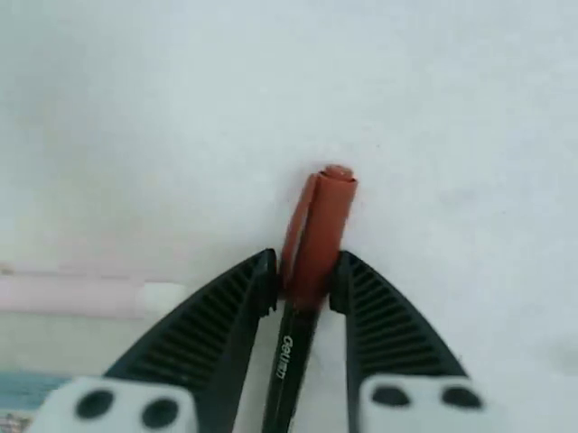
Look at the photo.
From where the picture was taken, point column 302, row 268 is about 12 centimeters away.
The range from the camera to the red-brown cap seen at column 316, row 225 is 11 centimeters.
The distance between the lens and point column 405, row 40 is 10 centimeters.
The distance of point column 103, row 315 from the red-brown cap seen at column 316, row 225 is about 8 centimeters.
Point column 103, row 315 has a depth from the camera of 13 centimeters.
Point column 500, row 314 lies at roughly 13 centimeters from the camera.
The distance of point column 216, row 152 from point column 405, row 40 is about 6 centimeters.
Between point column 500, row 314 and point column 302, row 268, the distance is 6 centimeters.
